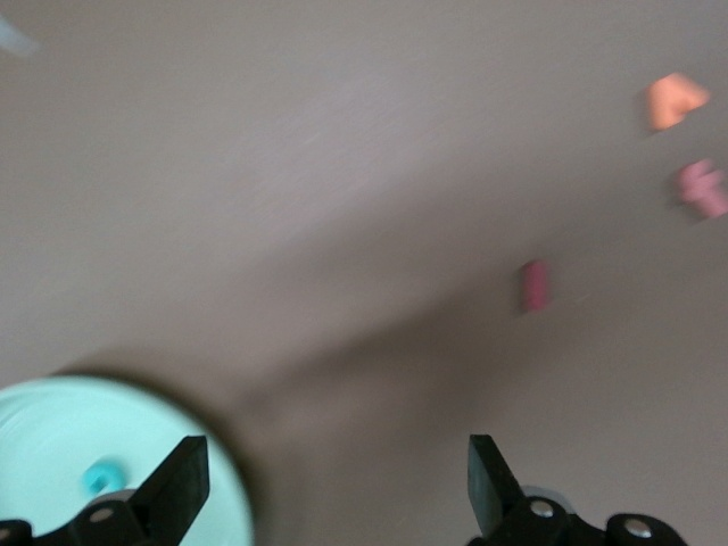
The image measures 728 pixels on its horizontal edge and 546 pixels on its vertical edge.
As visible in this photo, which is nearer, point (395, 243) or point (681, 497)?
point (395, 243)

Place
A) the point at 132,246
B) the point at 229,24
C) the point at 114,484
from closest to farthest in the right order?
1. the point at 229,24
2. the point at 132,246
3. the point at 114,484

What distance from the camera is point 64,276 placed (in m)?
0.26

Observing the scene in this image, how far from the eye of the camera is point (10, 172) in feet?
0.81

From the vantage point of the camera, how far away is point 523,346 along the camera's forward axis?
26.3 cm

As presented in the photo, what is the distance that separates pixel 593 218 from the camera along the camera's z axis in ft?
0.81

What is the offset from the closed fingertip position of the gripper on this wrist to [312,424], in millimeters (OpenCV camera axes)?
(-24, 29, 110)

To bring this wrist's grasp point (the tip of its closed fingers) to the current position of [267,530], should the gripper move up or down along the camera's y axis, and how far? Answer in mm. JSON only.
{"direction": "down", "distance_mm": 105}

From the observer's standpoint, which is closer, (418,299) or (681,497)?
(418,299)

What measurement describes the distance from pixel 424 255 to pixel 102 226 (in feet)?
0.61

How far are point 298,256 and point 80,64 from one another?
154 millimetres

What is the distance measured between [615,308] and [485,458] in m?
0.17

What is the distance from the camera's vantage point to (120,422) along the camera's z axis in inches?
10.45

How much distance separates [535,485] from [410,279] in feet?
0.52

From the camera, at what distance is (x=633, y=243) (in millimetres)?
250

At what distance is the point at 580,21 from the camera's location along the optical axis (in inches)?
8.92

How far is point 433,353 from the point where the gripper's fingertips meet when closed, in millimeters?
114

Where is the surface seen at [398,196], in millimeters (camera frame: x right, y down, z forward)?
(17, -46, 246)

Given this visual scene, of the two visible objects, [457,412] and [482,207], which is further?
[457,412]

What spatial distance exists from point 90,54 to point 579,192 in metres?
0.28

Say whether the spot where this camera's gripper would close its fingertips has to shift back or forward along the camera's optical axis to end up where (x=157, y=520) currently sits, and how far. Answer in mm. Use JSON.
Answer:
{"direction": "back", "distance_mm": 50}

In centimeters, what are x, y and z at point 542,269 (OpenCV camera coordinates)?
(10.0, -0.5, 25.3)

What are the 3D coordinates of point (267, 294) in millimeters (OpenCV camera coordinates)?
(-58, 9, 258)

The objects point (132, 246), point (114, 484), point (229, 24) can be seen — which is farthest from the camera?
point (114, 484)

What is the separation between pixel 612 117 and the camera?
0.775 ft

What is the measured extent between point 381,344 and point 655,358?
166 mm

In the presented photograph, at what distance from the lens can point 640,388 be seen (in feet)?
0.88
